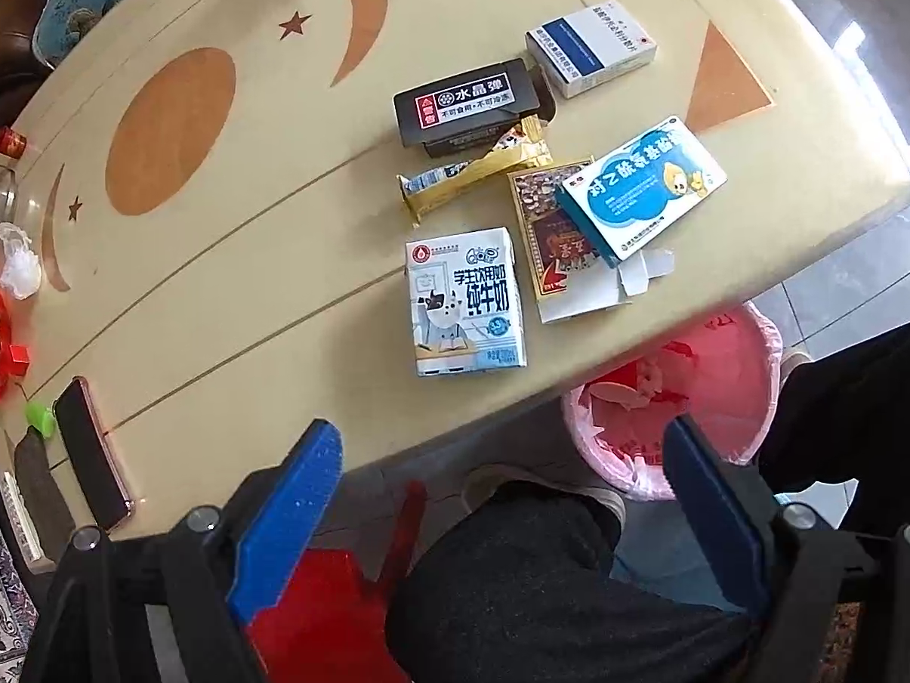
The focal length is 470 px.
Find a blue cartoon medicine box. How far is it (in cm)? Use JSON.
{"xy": [642, 187], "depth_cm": 27.7}
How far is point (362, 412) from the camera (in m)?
0.314
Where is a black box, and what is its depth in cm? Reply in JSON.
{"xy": [468, 104], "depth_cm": 30.6}
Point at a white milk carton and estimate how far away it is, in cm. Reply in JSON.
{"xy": [466, 312], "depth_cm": 27.0}
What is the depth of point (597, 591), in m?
0.339
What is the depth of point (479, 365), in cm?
26.4
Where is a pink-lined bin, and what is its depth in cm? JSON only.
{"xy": [680, 399], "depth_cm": 71.3}
